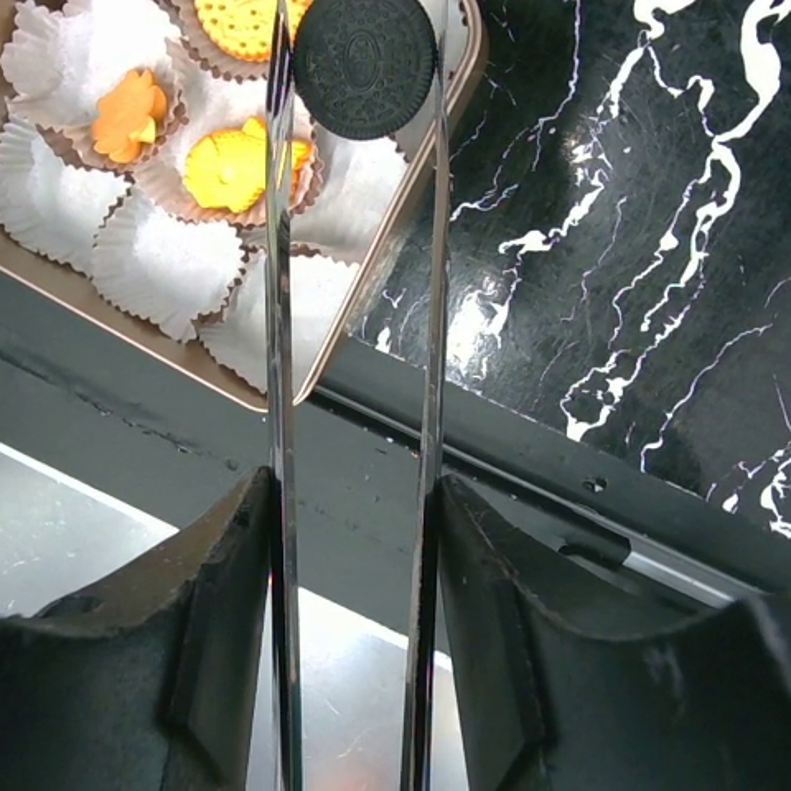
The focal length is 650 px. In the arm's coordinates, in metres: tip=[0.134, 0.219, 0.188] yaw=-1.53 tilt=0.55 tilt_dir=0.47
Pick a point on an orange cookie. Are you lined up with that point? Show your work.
Orange cookie: at (228, 28)
Going straight down, the gripper lands at: (453, 310)
Error right in the image ~ -0.093 m
Error up in the image ~ 0.120 m
Image right, in the arm's axes = (cos(yaw), sin(yaw)) = (cos(-1.53), sin(-1.53)) = (0.041, -0.999)
Image up, in the arm's axes = (-sin(yaw), cos(yaw)) = (0.999, 0.041)
Move = error right * image right + error up * image up = -0.093 * (0.041, -0.999) + 0.120 * (0.999, 0.041) = (0.116, 0.098) m
New position = tip + move = (0.134, 0.219) + (0.116, 0.098) = (0.250, 0.317) m
Distance to move = sqrt(0.116**2 + 0.098**2) = 0.152 m
Lined up (within 0.02 m)? 0.152 >= 0.02, so no
